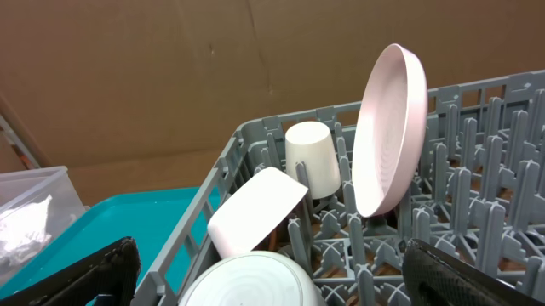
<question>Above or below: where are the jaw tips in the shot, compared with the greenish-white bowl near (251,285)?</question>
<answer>Above</answer>
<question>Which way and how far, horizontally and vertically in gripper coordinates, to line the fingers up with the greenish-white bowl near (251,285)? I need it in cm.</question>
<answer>Left: 1.3 centimeters / down: 9.4 centimeters</answer>
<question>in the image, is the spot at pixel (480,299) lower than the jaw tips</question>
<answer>Yes</answer>
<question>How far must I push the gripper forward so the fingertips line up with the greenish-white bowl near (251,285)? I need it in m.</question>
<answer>0.065 meters</answer>
